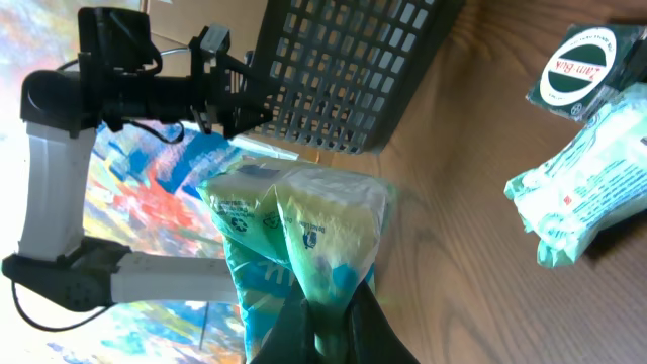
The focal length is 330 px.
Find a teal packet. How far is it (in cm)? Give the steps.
Position in the image: (576, 195)
Endpoints: (569, 143), (626, 218)
Span in pixels = √((626 − 569)² + (218 − 143)²) = 94 px
Actual span ≈ 5.5 cm
Distance = focal length × actual span / span in pixels = 330 × 5.5 / 94 = 19.3 cm
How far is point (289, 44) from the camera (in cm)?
49.2
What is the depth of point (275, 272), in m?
0.11
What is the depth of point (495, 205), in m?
0.30
